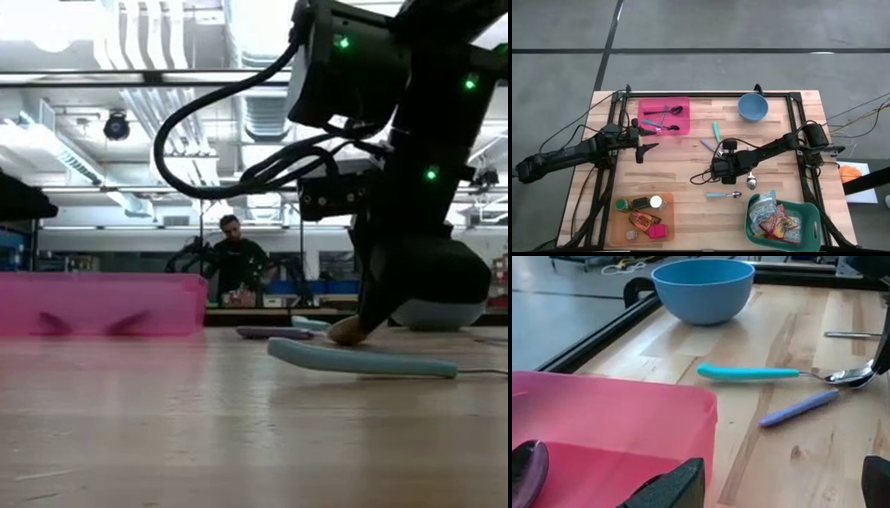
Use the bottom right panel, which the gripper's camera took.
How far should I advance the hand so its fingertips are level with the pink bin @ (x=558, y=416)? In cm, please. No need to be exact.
19cm
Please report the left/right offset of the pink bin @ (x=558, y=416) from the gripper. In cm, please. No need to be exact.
left 17cm
